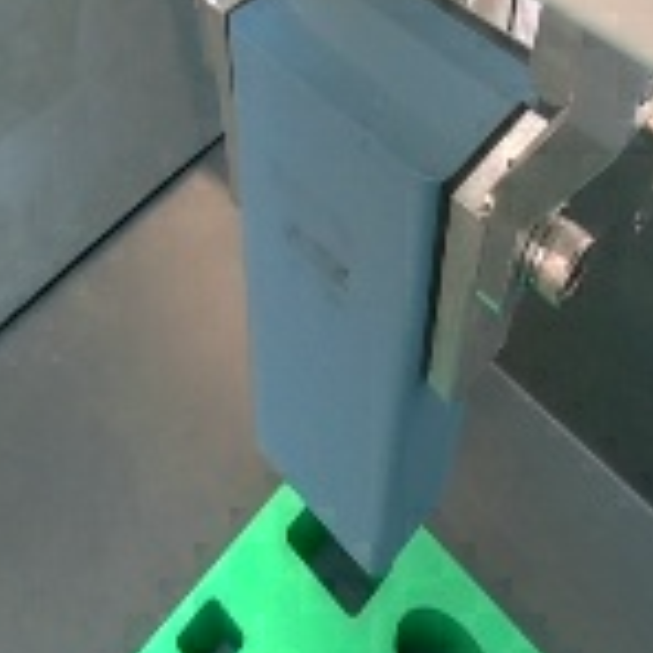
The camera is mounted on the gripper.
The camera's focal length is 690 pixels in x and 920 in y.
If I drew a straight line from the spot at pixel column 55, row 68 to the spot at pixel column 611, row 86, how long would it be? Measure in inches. About 20.1in
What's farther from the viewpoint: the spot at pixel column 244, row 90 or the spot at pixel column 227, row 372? The spot at pixel column 227, row 372
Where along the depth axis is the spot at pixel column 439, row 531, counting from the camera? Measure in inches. About 16.7in
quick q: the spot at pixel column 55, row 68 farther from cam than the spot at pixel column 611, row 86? Yep
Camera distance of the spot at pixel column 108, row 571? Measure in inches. About 16.4in
